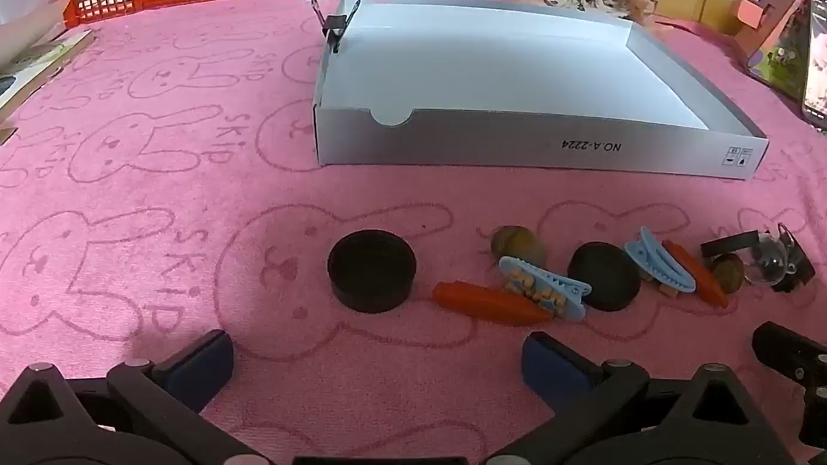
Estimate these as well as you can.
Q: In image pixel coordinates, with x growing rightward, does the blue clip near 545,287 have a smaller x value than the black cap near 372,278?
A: No
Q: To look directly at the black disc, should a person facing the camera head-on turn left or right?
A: Left
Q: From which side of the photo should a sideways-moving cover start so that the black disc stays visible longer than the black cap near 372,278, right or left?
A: Left
